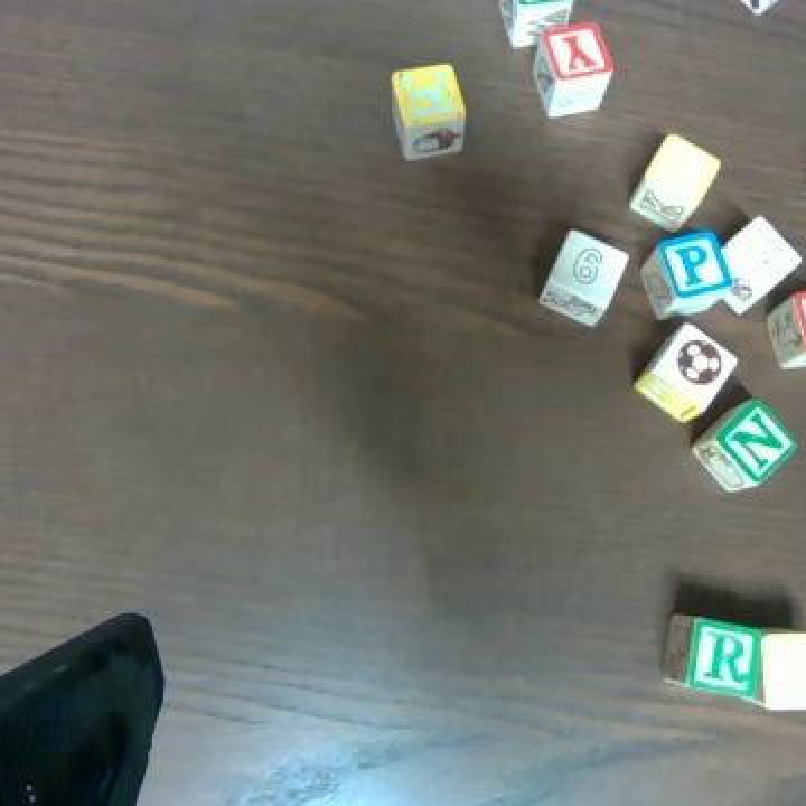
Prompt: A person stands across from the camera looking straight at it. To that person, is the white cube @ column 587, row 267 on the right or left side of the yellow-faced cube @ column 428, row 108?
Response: Left

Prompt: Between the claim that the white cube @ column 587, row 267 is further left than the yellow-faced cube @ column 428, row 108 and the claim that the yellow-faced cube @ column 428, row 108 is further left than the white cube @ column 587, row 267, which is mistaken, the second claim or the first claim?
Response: The first claim

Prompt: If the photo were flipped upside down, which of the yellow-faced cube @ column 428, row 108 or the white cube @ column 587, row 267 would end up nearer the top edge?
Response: The white cube

